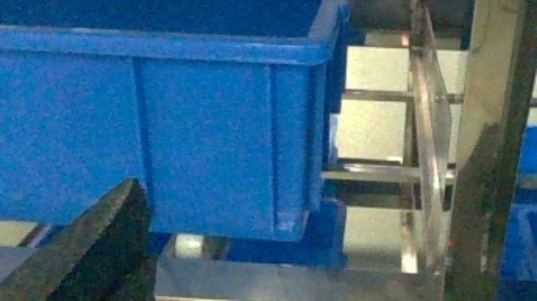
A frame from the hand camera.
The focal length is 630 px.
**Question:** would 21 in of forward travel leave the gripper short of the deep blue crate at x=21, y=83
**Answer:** Nope

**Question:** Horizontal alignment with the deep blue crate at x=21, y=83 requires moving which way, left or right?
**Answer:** left

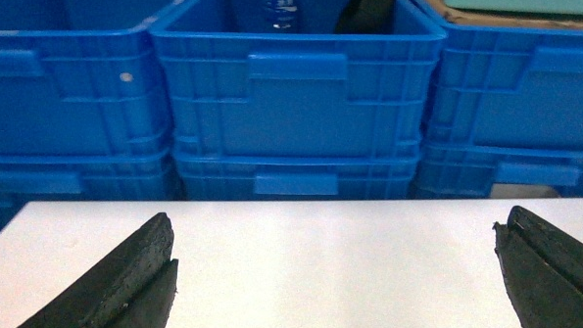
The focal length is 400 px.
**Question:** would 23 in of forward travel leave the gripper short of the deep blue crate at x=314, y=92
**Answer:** Nope

